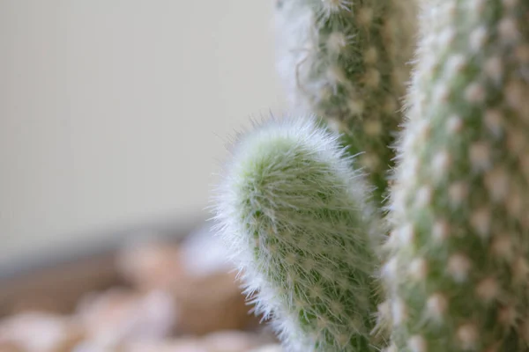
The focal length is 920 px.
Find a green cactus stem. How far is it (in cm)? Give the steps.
Position in the image: (303, 236)
Edges: (268, 121), (339, 350)
Size in the image = sqrt((339 - 268)**2 + (350 - 121)**2) = 240 px
Real size ~ 3.8 cm
Depth = focal length * real size / size in the image = 920 * 3.8 / 240 = 14.6 cm
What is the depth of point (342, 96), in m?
0.155
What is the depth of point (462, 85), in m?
0.126
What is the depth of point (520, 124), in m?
0.125
